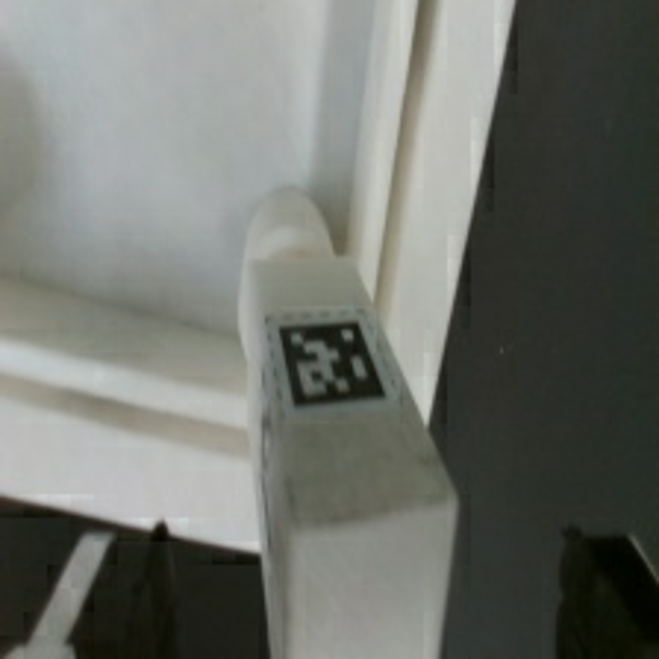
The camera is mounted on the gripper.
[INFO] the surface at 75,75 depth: 5.9 inches
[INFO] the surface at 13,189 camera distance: 6.2 inches
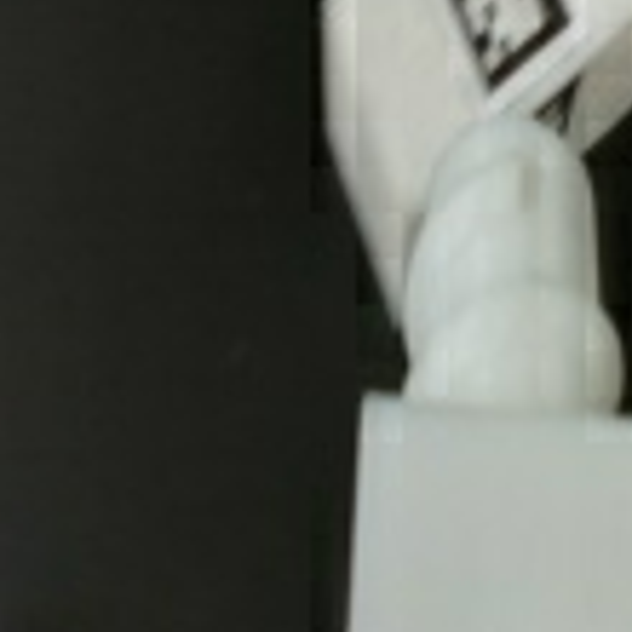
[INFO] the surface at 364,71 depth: 6.5 inches
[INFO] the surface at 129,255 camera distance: 7.5 inches
